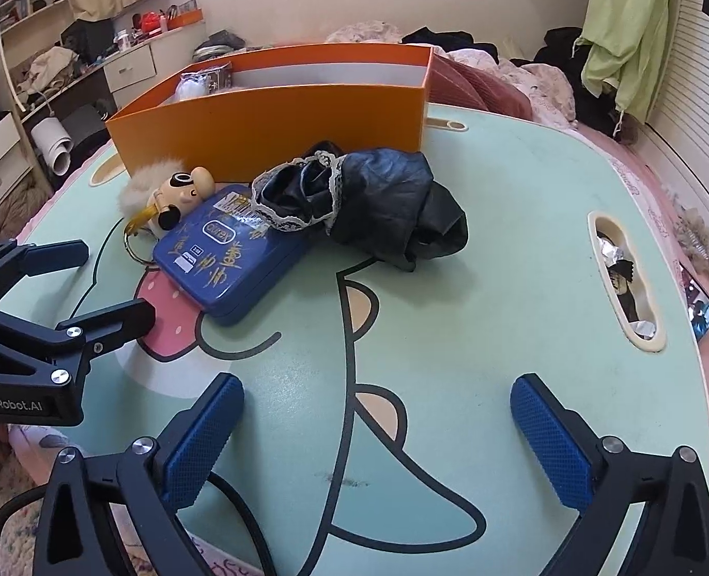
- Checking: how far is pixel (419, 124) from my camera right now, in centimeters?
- Roughly 14.2 cm
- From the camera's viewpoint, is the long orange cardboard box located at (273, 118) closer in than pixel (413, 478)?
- No
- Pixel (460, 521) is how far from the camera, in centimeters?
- Roughly 8.2 cm
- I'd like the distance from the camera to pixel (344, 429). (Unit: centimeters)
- Roughly 10.6 cm
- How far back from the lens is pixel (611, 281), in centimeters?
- Roughly 14.4 cm
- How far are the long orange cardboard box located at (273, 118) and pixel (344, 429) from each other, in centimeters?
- Roughly 15.6 cm
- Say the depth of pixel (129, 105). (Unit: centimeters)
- Roughly 18.6 cm
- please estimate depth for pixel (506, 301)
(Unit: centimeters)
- Roughly 13.5 cm
